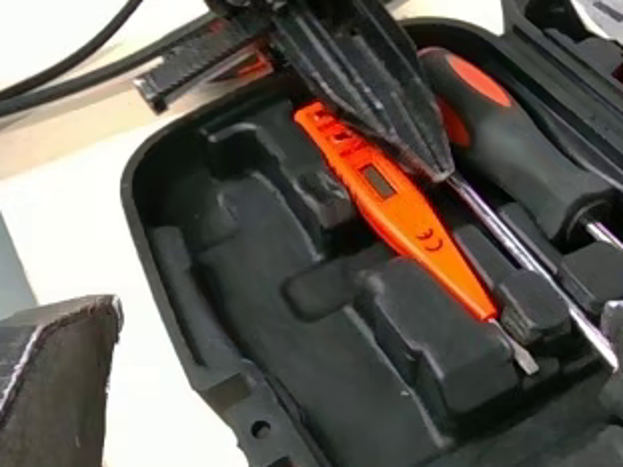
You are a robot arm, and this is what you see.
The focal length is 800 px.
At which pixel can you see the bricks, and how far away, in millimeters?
I can't spot any bricks.
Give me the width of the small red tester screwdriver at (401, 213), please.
18mm.
